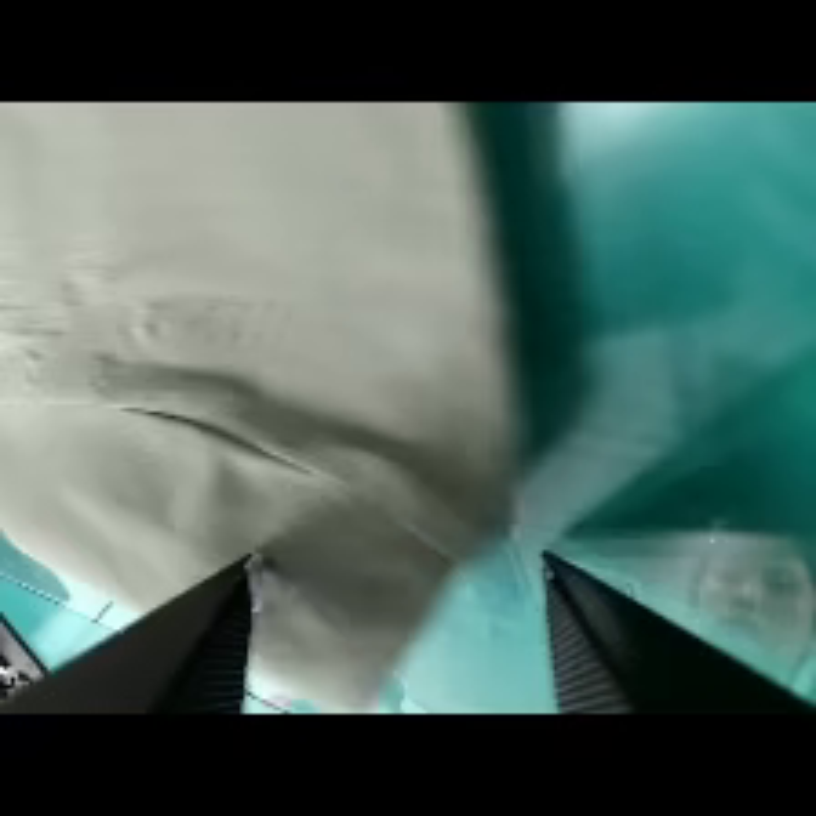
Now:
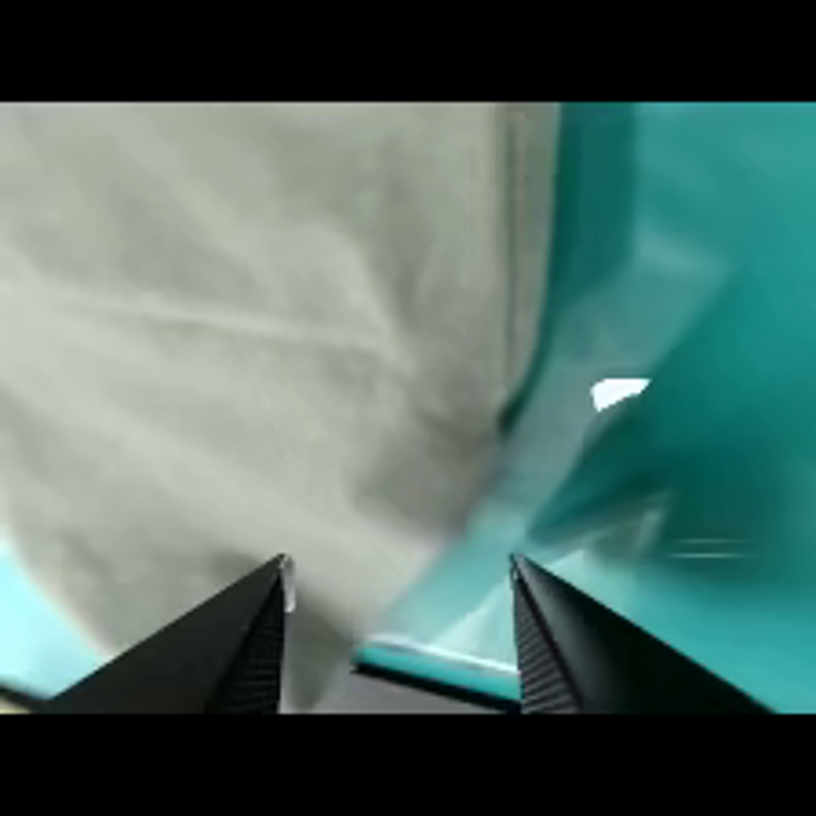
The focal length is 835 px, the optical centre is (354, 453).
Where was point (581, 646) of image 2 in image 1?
on the gripper
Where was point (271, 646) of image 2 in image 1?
on the gripper
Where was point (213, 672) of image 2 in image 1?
on the gripper
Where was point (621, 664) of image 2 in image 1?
on the gripper
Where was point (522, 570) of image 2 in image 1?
on the gripper
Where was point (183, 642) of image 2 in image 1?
on the gripper
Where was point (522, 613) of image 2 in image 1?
on the gripper
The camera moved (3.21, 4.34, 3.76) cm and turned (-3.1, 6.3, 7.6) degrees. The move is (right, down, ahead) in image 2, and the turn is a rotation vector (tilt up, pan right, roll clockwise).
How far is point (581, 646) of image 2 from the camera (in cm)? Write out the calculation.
Match in image 1: it moves with the camera, so can't triangulate
Depth by eye ≈ 13.3 cm
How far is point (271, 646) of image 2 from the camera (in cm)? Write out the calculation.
Match in image 1: it moves with the camera, so can't triangulate
Depth by eye ≈ 14.7 cm
